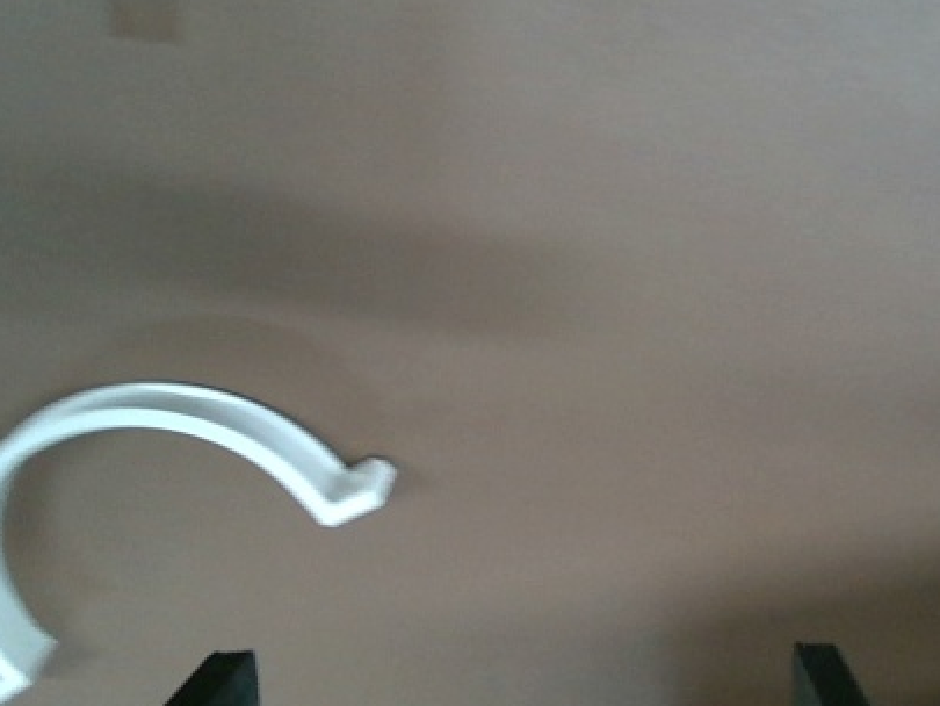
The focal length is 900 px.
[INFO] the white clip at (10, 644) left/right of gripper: Left
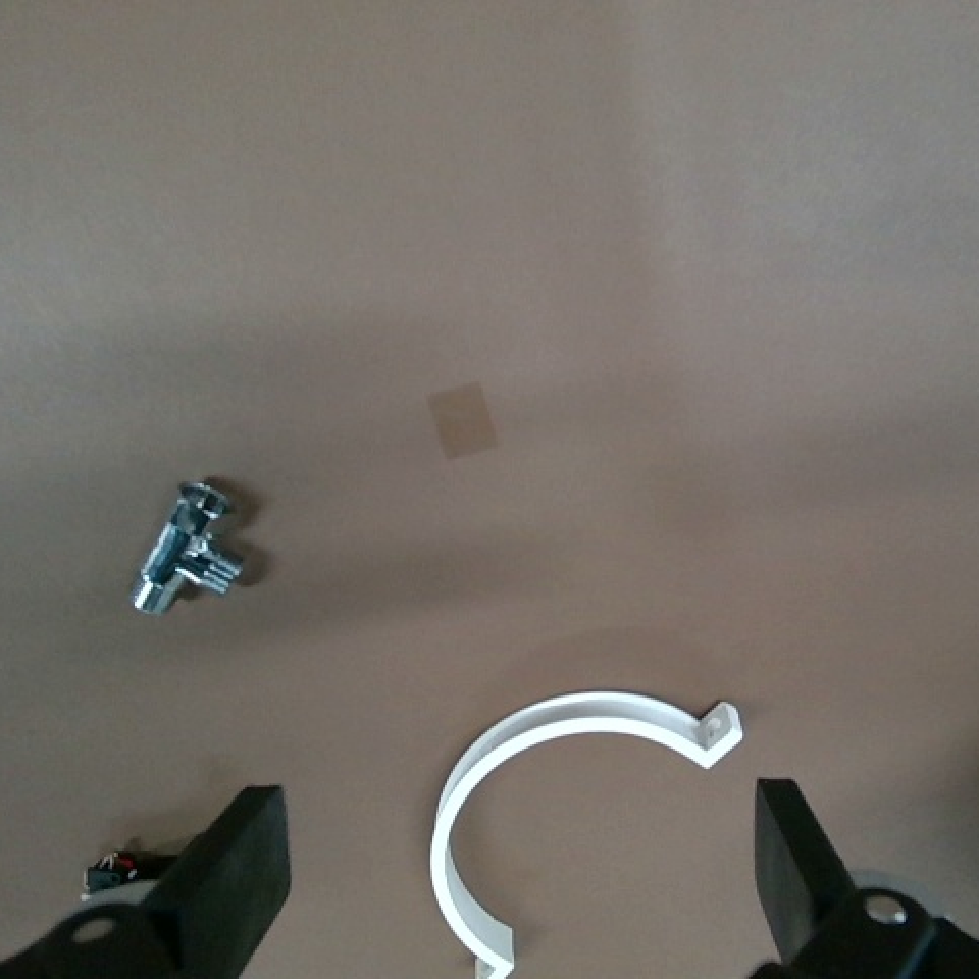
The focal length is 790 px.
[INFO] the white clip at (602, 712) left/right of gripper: Right
